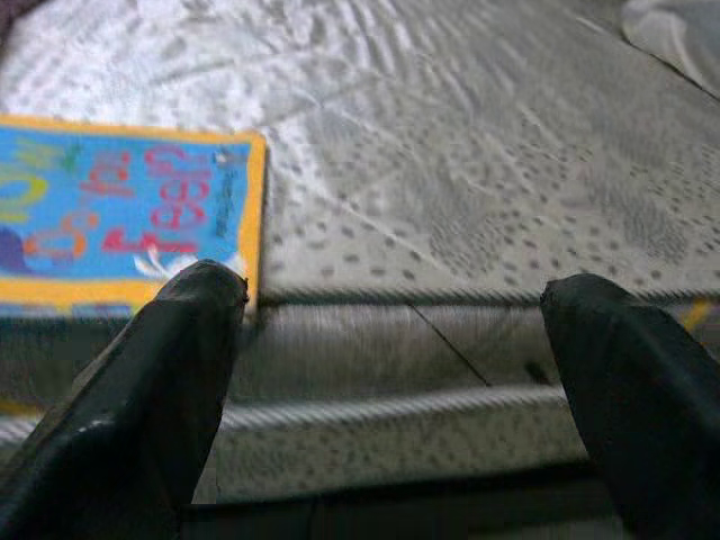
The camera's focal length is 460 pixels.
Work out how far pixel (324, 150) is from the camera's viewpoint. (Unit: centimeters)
Roughly 33.5 cm
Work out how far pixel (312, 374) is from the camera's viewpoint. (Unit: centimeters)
Roughly 24.2 cm
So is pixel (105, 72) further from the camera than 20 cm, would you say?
Yes
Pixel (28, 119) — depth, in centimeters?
Roughly 28.9 cm
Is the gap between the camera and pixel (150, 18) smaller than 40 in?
Yes
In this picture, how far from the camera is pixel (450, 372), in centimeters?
Roughly 26.4 cm
